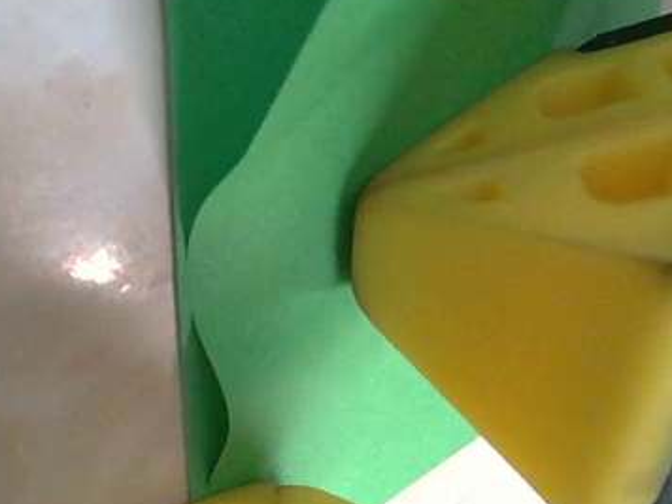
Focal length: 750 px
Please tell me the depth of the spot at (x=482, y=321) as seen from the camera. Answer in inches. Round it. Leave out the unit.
3

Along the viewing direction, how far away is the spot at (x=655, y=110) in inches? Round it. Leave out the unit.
3

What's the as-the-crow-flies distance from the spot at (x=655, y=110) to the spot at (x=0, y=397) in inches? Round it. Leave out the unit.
3

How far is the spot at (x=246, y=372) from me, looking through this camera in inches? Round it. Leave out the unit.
3

